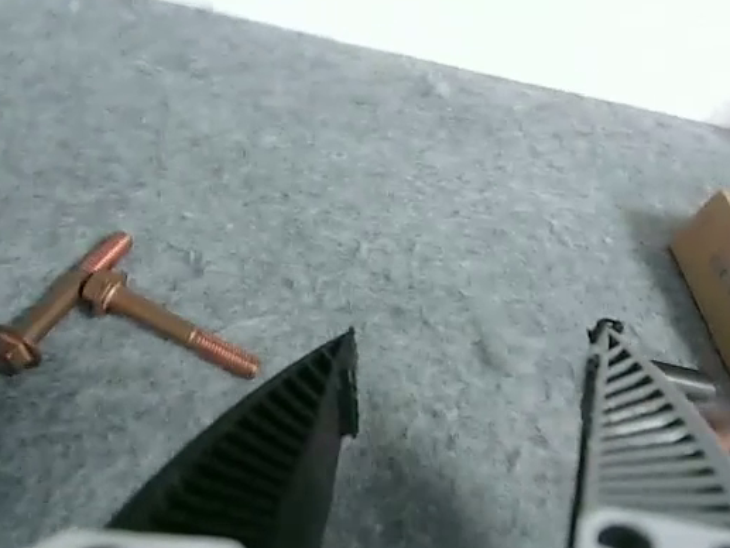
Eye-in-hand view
More than 0.2 m between the camera and point (626, 290)? Answer yes or no.
=> yes
How far does the camera sit from point (438, 483) in m? Number only.
=> 0.260
Can you see whether point (160, 192) or point (439, 21) is farther from the camera?
=> point (439, 21)
What is the distance between point (92, 149) and point (607, 76), measured point to point in m? Number only.
=> 0.382
Which is the far one, point (726, 379) or point (607, 76)?
=> point (607, 76)
